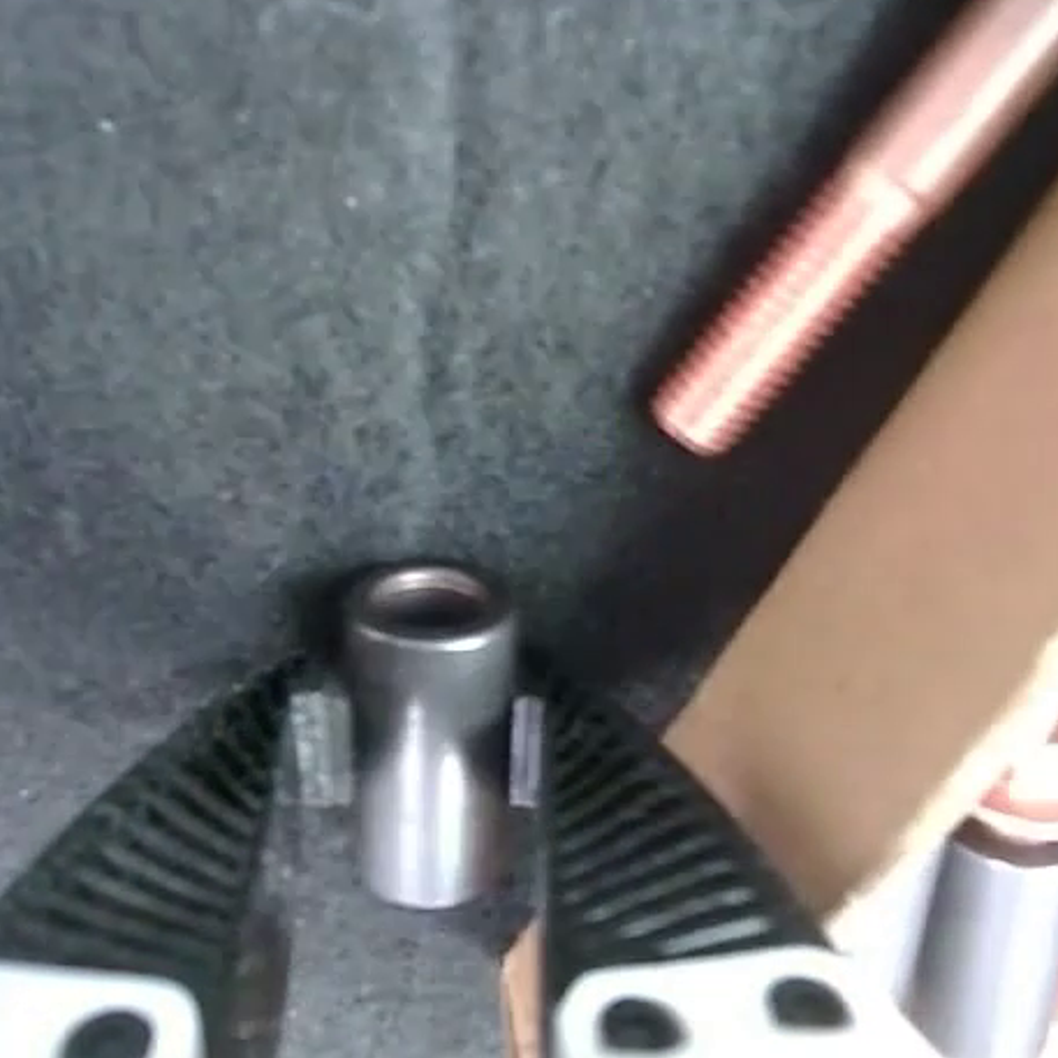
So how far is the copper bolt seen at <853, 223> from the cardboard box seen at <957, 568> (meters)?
0.040
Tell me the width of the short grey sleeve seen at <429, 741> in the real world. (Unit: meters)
0.018
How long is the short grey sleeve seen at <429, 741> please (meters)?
0.043
